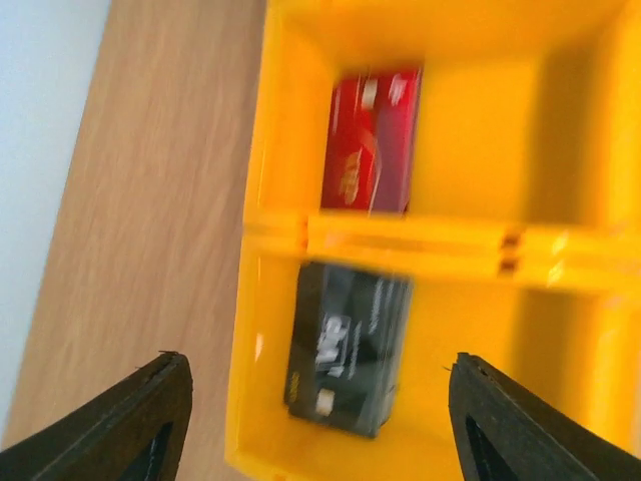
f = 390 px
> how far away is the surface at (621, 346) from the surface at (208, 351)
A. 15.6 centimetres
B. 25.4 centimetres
B
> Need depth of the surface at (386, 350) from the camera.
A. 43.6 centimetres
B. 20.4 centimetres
B
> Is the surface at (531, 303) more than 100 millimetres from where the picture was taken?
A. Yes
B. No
A
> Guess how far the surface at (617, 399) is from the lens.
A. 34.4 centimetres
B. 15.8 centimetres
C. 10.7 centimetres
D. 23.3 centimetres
B
